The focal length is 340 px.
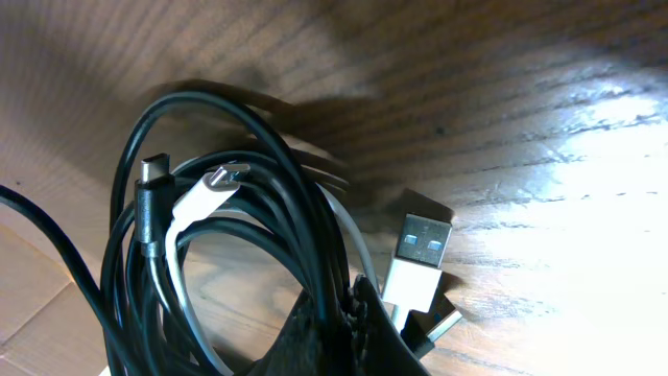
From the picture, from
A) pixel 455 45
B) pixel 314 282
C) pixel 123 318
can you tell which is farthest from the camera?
pixel 123 318

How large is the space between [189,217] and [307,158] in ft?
0.128

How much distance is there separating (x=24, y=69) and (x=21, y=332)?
83.0cm

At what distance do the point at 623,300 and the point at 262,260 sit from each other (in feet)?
0.452

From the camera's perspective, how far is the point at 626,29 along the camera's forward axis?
0.151ft

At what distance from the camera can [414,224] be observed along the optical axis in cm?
9.0

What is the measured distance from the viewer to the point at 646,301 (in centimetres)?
7.6

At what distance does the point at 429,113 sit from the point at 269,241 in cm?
5.8

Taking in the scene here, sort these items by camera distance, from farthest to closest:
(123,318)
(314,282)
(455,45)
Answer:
1. (123,318)
2. (314,282)
3. (455,45)

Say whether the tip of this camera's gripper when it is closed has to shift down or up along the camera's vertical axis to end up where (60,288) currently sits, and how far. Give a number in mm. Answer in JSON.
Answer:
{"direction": "down", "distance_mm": 192}

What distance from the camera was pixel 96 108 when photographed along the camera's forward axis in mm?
136

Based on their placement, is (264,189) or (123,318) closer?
(264,189)

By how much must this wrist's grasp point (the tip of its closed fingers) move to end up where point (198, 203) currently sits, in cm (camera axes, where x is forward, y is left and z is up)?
(0.1, 3.7, 3.0)

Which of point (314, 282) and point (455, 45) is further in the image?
point (314, 282)

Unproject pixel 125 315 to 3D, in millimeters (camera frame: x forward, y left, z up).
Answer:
(119, 73, -46)

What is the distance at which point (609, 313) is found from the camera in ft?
0.274

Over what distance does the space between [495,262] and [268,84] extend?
0.075 m

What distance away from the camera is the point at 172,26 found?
0.085m

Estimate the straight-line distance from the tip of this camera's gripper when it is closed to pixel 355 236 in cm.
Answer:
2.2

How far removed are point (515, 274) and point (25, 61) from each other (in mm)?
195

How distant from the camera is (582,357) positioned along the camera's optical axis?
0.329 feet

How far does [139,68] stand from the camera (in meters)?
0.104

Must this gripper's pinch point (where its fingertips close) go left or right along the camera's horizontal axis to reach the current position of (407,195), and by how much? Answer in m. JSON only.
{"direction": "right", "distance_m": 0.020}

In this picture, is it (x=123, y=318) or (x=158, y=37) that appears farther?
(x=123, y=318)

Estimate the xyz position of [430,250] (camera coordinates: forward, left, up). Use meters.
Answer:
(0.092, -0.027, -0.017)

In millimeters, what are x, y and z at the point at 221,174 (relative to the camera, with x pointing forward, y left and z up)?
(94, 30, 3)

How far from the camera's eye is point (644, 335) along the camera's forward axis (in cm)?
8.3
